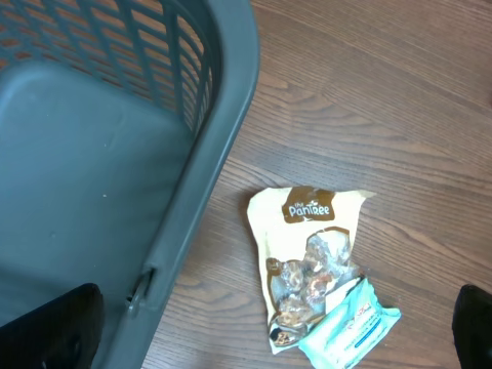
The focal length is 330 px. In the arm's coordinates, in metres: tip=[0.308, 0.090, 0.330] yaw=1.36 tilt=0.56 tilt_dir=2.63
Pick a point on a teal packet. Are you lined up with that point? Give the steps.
Teal packet: at (350, 328)
Spot straight below the gripper: (225, 230)
Gap right in the picture ~ 0.153 m
Gap up in the picture ~ -0.120 m
Picture right, in the arm's axes = (cos(yaw), sin(yaw)) = (cos(1.36), sin(1.36)) = (0.209, 0.978)
Picture up, in the arm's axes = (-sin(yaw), cos(yaw)) = (-0.978, 0.209)
Move = gap right * picture right + gap up * picture up = 0.153 * (0.209, 0.978) + (-0.120) * (-0.978, 0.209) = (0.149, 0.125) m
Target = tip + move = (0.308, 0.090) + (0.149, 0.125) = (0.457, 0.215) m
Length of the move = sqrt(0.149**2 + 0.125**2) = 0.194 m
Lined up (within 0.02 m)? 0.194 >= 0.02, so no
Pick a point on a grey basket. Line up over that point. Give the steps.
Grey basket: at (202, 154)
Spot straight below the gripper: (225, 230)
Gap right in the picture ~ -0.022 m
Gap up in the picture ~ 0.051 m
Picture right, in the arm's axes = (cos(yaw), sin(yaw)) = (cos(1.36), sin(1.36)) = (0.209, 0.978)
Picture up, in the arm's axes = (-sin(yaw), cos(yaw)) = (-0.978, 0.209)
Move = gap right * picture right + gap up * picture up = -0.022 * (0.209, 0.978) + 0.051 * (-0.978, 0.209) = (-0.054, -0.011) m
Target = tip + move = (0.308, 0.090) + (-0.054, -0.011) = (0.254, 0.079) m
Length of the move = sqrt((-0.054)**2 + (-0.011)**2) = 0.055 m
Lined up to begin with (within 0.02 m)? 0.055 >= 0.02, so no
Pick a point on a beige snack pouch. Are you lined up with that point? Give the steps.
Beige snack pouch: at (305, 257)
Spot straight below the gripper: (225, 230)
Gap right in the picture ~ 0.097 m
Gap up in the picture ~ -0.030 m
Picture right, in the arm's axes = (cos(yaw), sin(yaw)) = (cos(1.36), sin(1.36)) = (0.209, 0.978)
Picture up, in the arm's axes = (-sin(yaw), cos(yaw)) = (-0.978, 0.209)
Move = gap right * picture right + gap up * picture up = 0.097 * (0.209, 0.978) + (-0.030) * (-0.978, 0.209) = (0.050, 0.089) m
Target = tip + move = (0.308, 0.090) + (0.050, 0.089) = (0.358, 0.179) m
Length of the move = sqrt(0.050**2 + 0.089**2) = 0.102 m
Lined up (within 0.02 m)? 0.102 >= 0.02, so no
